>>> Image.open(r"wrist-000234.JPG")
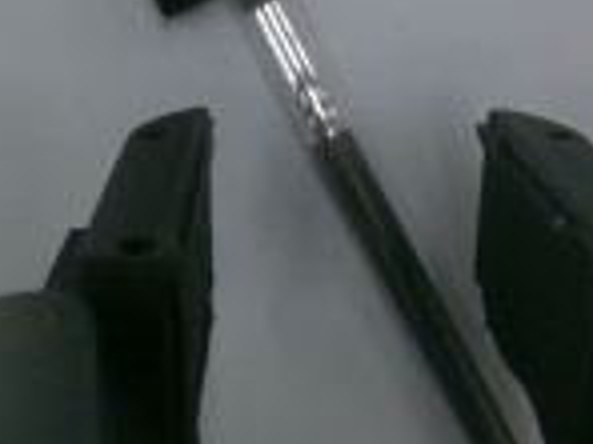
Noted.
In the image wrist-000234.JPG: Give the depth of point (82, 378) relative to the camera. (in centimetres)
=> 6 centimetres.
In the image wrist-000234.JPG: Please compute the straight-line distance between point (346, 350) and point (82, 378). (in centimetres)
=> 7 centimetres.
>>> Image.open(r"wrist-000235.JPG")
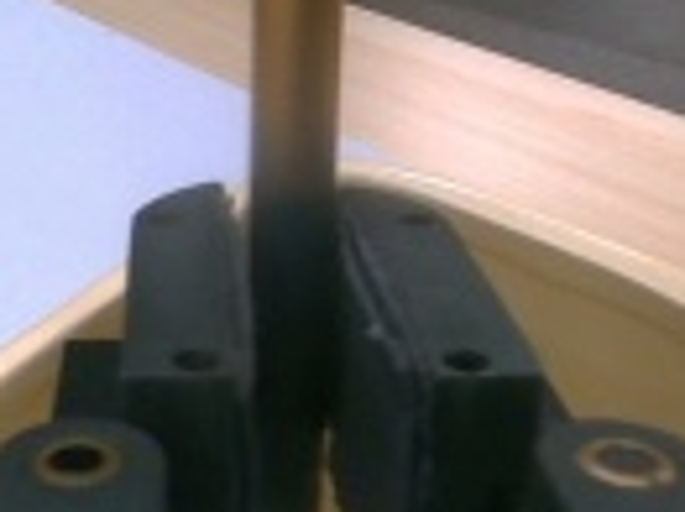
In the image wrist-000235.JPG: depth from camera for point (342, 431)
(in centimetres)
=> 9 centimetres.
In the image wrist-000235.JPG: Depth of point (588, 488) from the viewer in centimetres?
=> 7 centimetres.
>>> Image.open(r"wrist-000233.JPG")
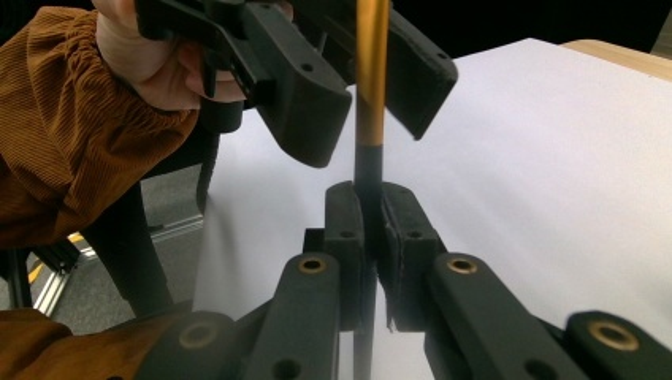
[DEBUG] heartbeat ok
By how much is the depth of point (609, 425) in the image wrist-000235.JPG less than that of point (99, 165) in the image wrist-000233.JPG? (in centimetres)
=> 18 centimetres.
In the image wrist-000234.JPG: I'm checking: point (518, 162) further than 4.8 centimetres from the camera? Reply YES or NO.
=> YES.
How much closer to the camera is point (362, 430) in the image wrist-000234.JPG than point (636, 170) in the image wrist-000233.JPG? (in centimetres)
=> 15 centimetres.
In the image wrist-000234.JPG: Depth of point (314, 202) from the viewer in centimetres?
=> 12 centimetres.
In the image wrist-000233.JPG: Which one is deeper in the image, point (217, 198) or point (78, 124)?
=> Point (217, 198).
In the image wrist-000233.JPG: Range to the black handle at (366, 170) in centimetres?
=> 8 centimetres.
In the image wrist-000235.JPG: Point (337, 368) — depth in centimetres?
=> 9 centimetres.
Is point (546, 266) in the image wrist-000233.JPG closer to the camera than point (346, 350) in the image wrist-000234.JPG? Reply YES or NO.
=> NO.
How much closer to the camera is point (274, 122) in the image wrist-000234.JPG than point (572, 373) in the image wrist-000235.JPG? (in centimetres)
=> 3 centimetres.
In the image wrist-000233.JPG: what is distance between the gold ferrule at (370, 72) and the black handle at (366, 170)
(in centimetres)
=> 2 centimetres.
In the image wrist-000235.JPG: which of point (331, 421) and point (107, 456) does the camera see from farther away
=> Point (331, 421).
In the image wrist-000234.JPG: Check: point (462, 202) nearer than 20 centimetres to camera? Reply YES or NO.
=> YES.
